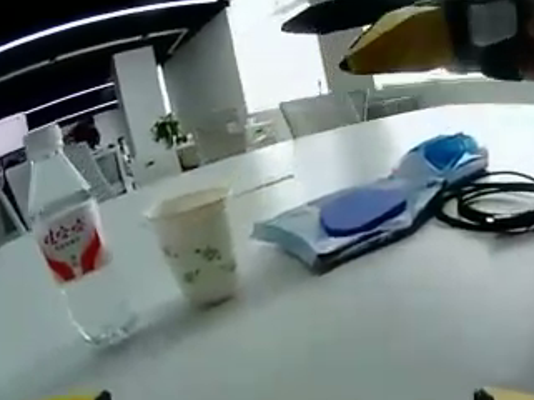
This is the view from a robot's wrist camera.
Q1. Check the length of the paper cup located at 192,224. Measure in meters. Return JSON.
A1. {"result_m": 0.094}

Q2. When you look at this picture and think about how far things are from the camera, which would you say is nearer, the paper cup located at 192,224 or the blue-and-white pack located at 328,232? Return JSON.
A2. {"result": "paper cup"}

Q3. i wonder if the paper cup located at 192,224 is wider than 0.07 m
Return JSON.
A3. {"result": false}

